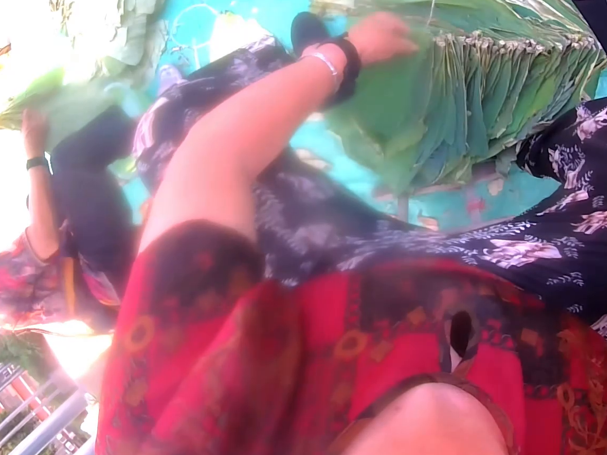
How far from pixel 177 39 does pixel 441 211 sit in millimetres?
924

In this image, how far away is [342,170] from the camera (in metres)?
0.78

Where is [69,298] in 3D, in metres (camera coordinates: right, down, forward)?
(-0.659, 0.197, 0.724)

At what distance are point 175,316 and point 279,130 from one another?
0.684 ft

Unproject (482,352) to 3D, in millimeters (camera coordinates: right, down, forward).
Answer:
(115, 82, 177)

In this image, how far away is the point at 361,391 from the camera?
0.16m

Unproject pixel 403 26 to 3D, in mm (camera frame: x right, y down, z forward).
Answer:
(144, -297, 397)

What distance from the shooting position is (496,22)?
1.367 ft

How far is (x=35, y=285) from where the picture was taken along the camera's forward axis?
0.61 m

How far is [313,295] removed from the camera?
23.8 cm

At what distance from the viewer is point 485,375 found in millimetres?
164

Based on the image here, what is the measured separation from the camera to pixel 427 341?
191 millimetres

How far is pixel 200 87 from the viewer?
0.35 meters

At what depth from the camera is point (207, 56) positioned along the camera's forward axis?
0.83 metres

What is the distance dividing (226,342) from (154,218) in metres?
0.15
